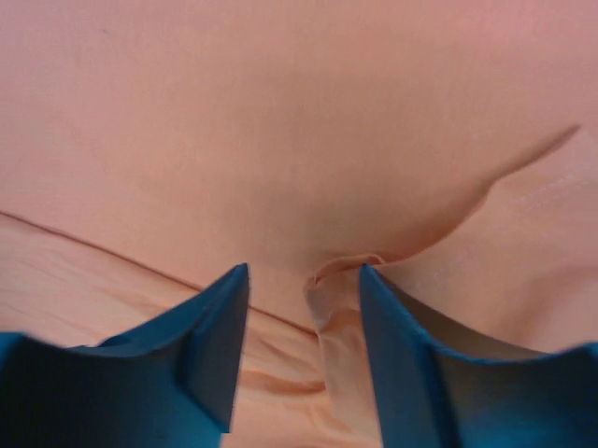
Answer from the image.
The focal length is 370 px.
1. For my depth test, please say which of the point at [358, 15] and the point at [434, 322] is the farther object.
point at [358, 15]
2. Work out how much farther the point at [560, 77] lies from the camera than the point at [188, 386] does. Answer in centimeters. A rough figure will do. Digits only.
6
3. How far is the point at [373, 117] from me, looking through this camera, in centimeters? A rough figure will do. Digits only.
16
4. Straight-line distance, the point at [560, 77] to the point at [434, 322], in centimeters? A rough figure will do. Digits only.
11
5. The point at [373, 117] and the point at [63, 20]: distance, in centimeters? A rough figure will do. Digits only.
16
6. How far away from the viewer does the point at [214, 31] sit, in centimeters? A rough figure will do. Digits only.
16
